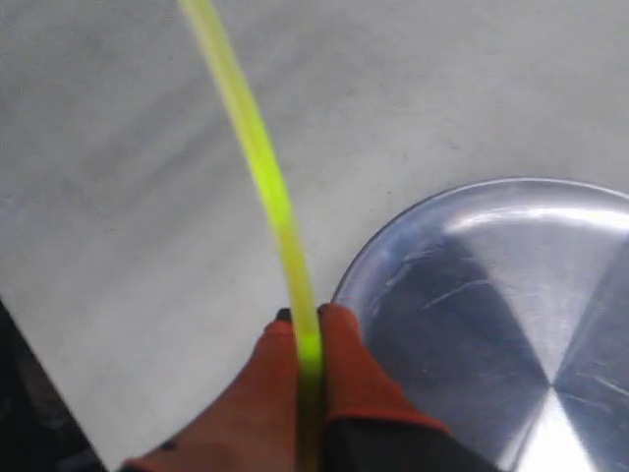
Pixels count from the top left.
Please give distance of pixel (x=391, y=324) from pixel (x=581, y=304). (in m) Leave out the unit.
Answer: 0.113
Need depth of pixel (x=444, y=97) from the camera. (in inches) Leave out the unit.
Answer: 15.2
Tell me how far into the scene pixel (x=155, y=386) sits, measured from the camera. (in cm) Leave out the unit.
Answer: 32.4
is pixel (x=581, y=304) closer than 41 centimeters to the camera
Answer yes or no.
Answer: Yes
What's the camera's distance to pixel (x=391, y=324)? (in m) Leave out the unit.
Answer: 0.309
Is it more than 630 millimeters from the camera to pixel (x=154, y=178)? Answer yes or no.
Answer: No
